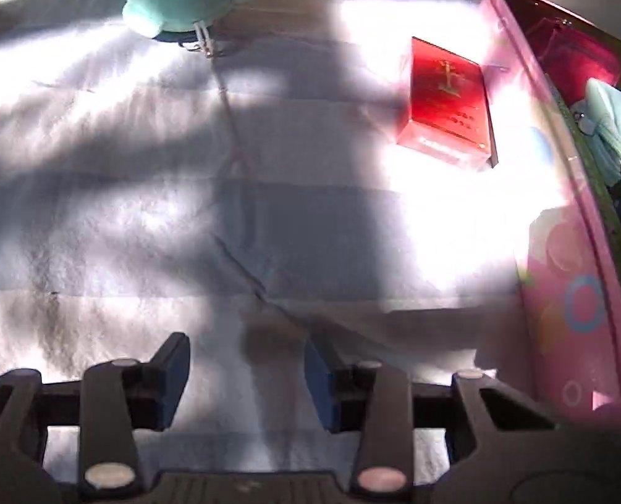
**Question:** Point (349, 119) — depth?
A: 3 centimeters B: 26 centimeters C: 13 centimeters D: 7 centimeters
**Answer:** B: 26 centimeters

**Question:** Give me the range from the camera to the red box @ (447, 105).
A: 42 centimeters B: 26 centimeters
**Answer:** B: 26 centimeters

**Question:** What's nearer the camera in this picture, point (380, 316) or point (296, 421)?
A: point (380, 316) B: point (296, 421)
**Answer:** B: point (296, 421)

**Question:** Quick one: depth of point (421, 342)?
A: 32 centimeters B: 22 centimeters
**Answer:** B: 22 centimeters

